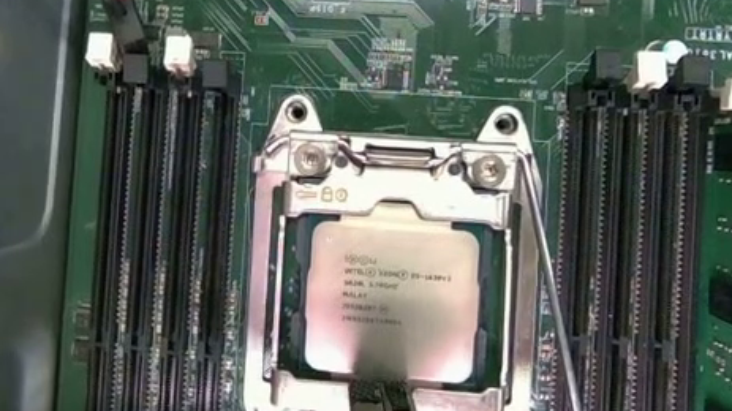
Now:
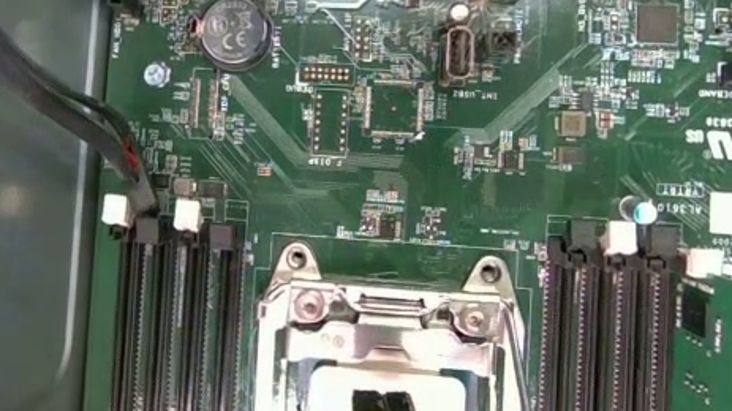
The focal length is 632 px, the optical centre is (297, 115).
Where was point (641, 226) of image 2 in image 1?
[670, 65]
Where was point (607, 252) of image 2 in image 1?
[635, 86]
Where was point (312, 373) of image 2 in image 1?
[313, 230]
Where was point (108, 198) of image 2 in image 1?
[92, 36]
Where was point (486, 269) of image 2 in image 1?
[501, 120]
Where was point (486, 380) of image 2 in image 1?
[501, 233]
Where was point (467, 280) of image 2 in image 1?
[480, 132]
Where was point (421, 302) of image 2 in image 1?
[431, 152]
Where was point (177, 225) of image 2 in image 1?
[168, 62]
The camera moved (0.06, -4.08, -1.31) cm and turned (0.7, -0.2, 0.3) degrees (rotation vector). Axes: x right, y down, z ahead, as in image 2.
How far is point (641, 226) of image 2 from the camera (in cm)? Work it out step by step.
Same point in image 1: (670, 65)
Lens distortion: small
With the camera's turn undone = (670, 65) rotated by (-0.7, 0.2, -0.3) degrees = (672, 71)
Shift in y = 71 - 226 = -155 px
Pixels from centre = 71 - 115 = -44 px
Depth = (focal length * move down - pixels from centre * move ahead) / shift = (632 * (-4.08) - (-44) * (-1.31)) / (-155) = (-2578.56 - 57.64) / (-155) = -2636.2 / (-155) = 17.0 cm
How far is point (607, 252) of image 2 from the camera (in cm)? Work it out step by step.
Same point in image 1: (635, 86)
Lens distortion: small
With the camera's turn undone = (635, 86) rotated by (-0.7, 0.2, -0.3) degrees = (638, 92)
Shift in y = 92 - 252 = -160 px
Pixels from centre = 92 - 115 = -23 px
Depth = (focal length * move down - pixels from centre * move ahead) / shift = (632 * (-4.08) - (-23) * (-1.31)) / (-160) = (-2578.56 - 30.13) / (-160) = -2608.69 / (-160) = 16.3 cm
